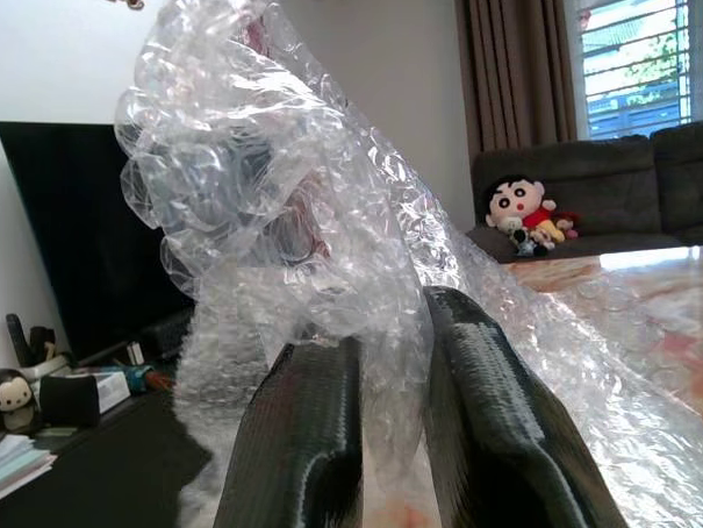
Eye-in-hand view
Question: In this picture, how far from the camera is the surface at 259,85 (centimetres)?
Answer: Approx. 10.1 cm.

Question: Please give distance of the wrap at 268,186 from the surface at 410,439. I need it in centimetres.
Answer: Approx. 5.6 cm.

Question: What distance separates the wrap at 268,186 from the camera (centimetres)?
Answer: Approx. 9.5 cm.

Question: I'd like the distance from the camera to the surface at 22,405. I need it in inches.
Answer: Approx. 42.0 in.

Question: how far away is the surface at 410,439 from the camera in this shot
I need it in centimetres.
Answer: Approx. 8.9 cm.

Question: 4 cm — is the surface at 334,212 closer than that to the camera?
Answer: No.

